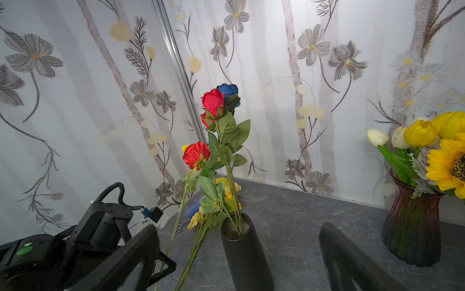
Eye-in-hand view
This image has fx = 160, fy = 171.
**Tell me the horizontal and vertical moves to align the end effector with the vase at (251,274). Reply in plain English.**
The gripper is lined up with the vase at (251,274) once it moves 1.2 inches to the right and 12.0 inches down.

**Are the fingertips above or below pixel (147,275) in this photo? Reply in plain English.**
The fingertips appear above pixel (147,275) in the photo.

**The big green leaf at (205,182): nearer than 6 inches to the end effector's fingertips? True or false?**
false

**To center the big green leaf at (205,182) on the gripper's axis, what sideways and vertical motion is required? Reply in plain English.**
The alignment correction needed for the big green leaf at (205,182) in the gripper frame is 2.9 inches to the left and 6.8 inches down.

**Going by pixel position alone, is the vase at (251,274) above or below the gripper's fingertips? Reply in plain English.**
The vase at (251,274) appears below the gripper's fingertips in the picture.

